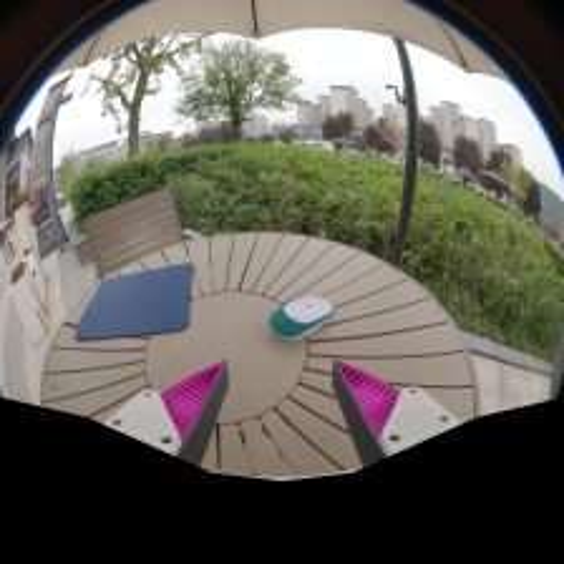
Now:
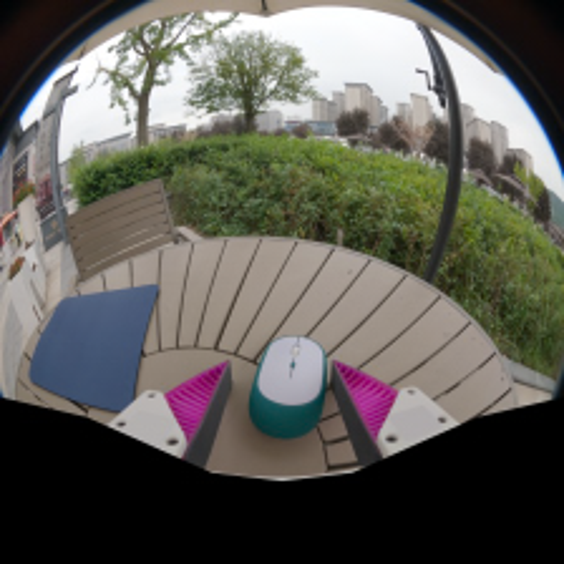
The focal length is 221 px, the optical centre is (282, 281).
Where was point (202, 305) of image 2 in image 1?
[225, 273]
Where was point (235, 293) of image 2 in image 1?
[245, 266]
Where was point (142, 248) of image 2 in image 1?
[153, 247]
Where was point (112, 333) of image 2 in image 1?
[162, 293]
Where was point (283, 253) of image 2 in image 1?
[274, 242]
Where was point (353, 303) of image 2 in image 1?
[320, 269]
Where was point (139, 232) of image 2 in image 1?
[151, 235]
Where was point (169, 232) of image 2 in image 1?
[177, 234]
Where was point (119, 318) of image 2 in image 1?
[166, 285]
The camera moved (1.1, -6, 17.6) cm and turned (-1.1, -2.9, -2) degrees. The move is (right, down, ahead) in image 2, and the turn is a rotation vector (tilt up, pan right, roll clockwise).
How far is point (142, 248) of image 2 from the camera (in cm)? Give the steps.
Match in image 1: (153, 247)
Lens distortion: too large to triangulate
Depth by eye ≈ 74.3 cm
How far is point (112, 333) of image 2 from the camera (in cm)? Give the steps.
Match in image 1: (162, 293)
Lens distortion: too large to triangulate
Depth by eye ≈ 21.7 cm
